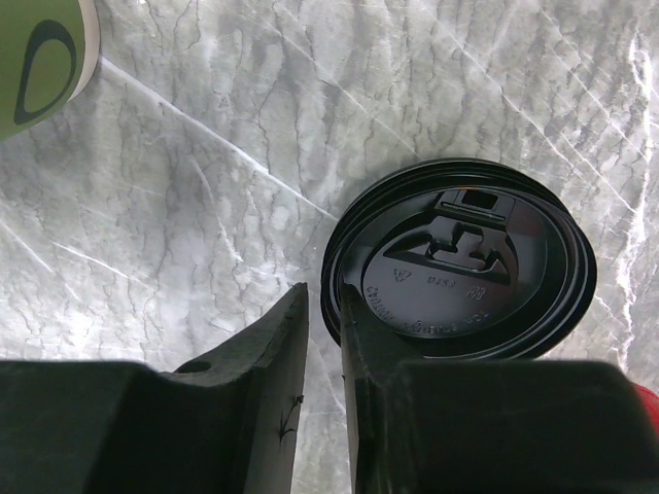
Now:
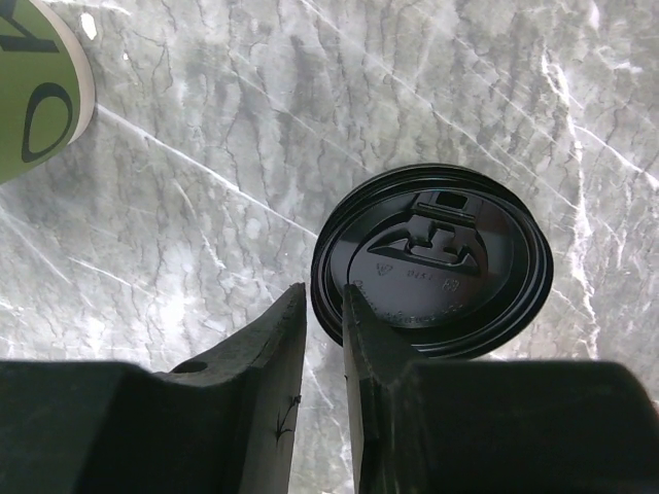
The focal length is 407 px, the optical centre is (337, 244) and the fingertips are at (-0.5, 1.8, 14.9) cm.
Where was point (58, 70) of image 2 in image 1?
[62, 6]
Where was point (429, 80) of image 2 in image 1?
[504, 59]
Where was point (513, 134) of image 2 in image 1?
[584, 127]
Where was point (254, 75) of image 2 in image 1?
[302, 36]
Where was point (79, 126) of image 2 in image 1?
[80, 82]
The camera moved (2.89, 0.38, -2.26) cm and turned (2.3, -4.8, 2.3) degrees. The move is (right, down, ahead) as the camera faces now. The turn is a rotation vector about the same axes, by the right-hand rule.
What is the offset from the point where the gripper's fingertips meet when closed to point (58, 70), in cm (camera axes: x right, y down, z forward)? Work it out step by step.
In image 1: (62, 6)
Lens distortion: small
With the camera's turn undone = (62, 6) rotated by (-2.3, 4.8, -2.3) degrees = (106, 48)
Parallax in x = 106 - 58 = 48 px
Pixels from centre = 106 - 337 = -231 px
Depth = (focal length · move right - pixels from centre · move ahead) / parallax = (407 · 2.89 - (-231) · (-2.26)) / 48 = (1176.23 - 522.06) / 48 = 654.17 / 48 = 13.6 cm
Right of the camera ≈ -9.4 cm
Down from the camera ≈ -6.0 cm
From the fingertips = (right, down, depth) - fingertips = (-9.4, -6.0, 13.6) - (-0.5, 1.8, 14.9) = (-8.9, -7.8, -1.3) cm
Would the fingertips close on that exact spot? no
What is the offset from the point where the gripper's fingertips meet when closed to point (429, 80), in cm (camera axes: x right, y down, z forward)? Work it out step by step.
In image 1: (504, 59)
Lens distortion: small
With the camera's turn undone = (504, 59) rotated by (-2.3, 4.8, -2.3) degrees = (534, 64)
Parallax in x = 534 - 429 = 105 px
Pixels from centre = 534 - 337 = 197 px
Depth = (focal length · move right - pixels from centre · move ahead) / parallax = (407 · 2.89 - 197 · (-2.26)) / 105 = (1176.23 - (-445.22)) / 105 = 1621.45 / 105 = 15.4 cm
Right of the camera = (x - centre x) · depth / focal length = (429 - 337) · 15.4 / 407 = 3.5 cm
Down from the camera = (y - centre y) · depth / focal length = (80 - 244) · 15.4 / 407 = -6.2 cm
From the fingertips = (right, down, depth) - fingertips = (3.5, -6.2, 15.4) - (-0.5, 1.8, 14.9) = (4.0, -8.0, 0.5) cm
Would the fingertips close on that exact spot? no
